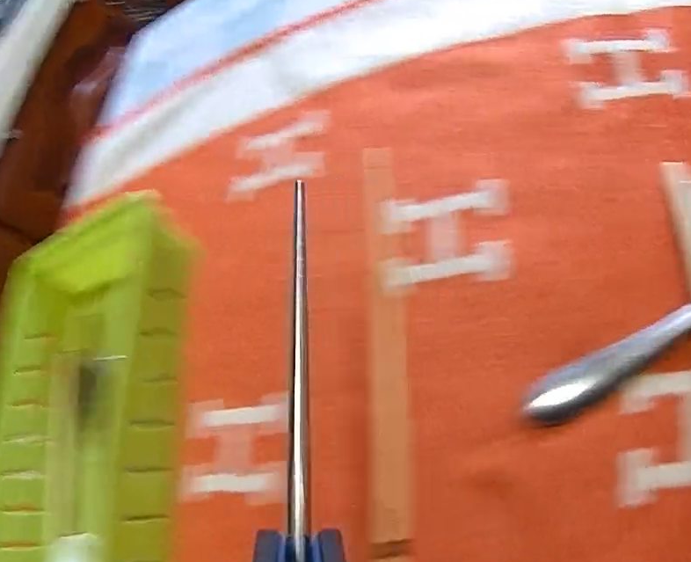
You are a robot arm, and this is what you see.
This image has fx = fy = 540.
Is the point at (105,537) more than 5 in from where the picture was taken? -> yes
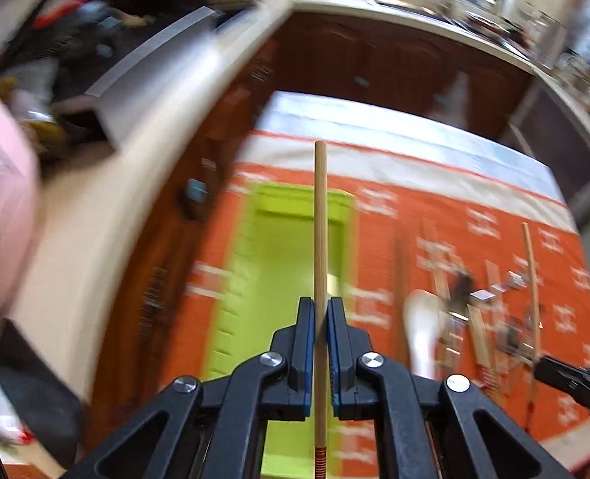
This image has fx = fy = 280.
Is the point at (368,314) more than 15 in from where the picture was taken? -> no
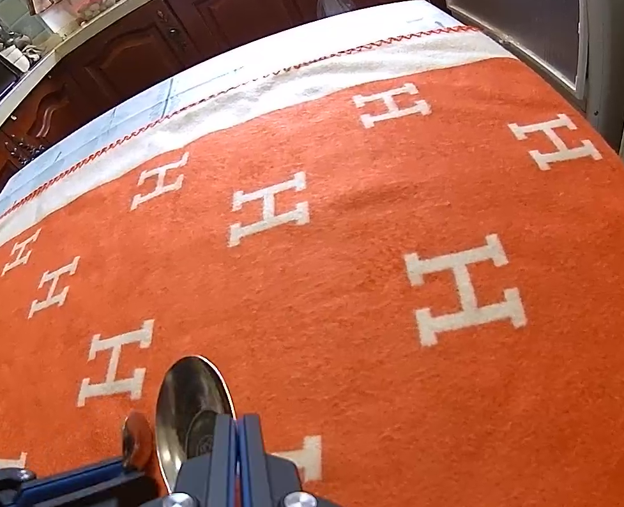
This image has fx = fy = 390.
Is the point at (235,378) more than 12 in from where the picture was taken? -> no
